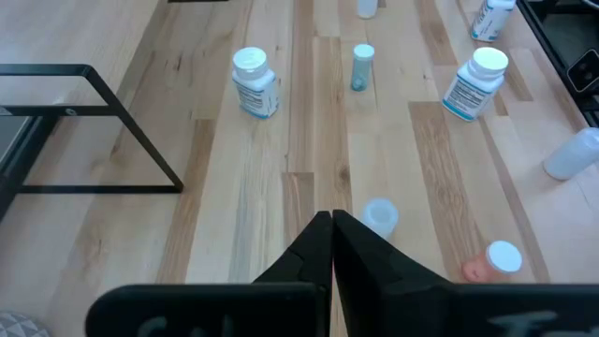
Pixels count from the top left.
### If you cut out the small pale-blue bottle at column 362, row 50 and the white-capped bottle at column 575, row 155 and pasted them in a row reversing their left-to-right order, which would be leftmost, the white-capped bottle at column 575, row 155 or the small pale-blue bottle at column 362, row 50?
the white-capped bottle

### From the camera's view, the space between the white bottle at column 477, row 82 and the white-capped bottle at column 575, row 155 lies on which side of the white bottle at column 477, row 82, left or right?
right

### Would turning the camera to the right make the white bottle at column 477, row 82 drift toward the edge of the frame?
no

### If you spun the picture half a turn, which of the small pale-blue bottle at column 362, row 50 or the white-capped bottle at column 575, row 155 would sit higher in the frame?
the white-capped bottle

